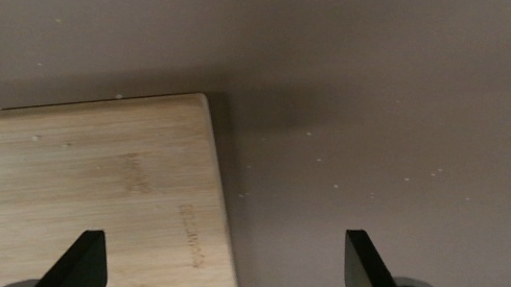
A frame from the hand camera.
Operator: is the cutting board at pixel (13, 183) on the gripper's right side
Robot: No
Operator: Is the cutting board beyond where the jaws end up after a 90 mm advance along their pointing direction?
Robot: Yes
